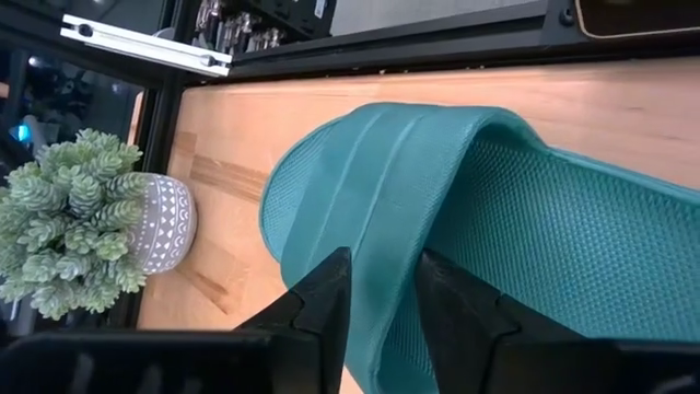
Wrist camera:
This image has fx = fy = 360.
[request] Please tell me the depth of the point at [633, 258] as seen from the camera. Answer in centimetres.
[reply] 10.5
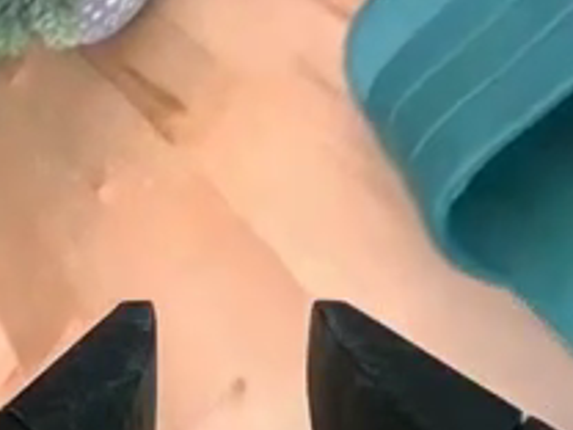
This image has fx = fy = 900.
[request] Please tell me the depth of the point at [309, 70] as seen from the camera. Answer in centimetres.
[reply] 40.6
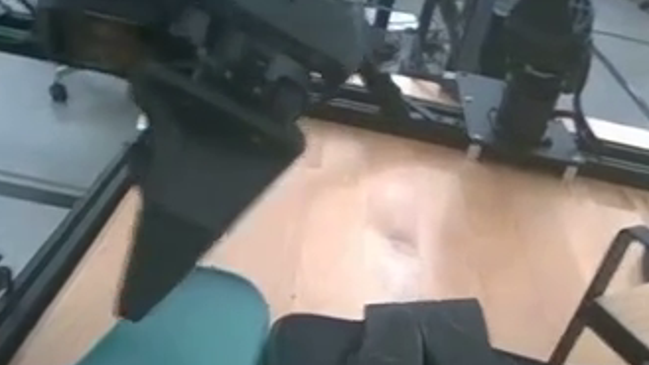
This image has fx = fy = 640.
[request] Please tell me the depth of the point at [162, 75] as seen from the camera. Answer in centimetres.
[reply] 21.5
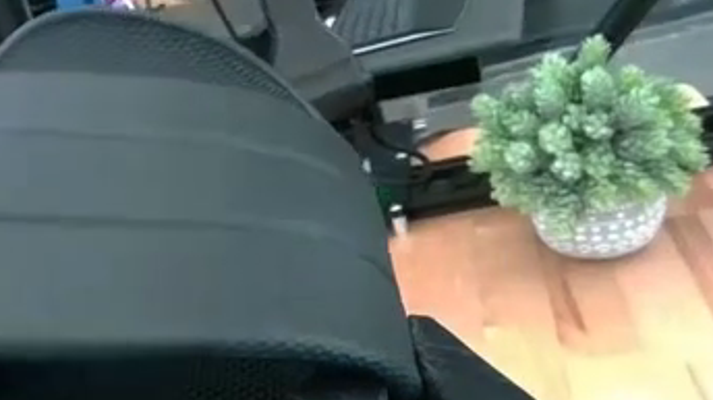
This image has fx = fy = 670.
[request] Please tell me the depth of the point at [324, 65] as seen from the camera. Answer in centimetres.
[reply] 57.5
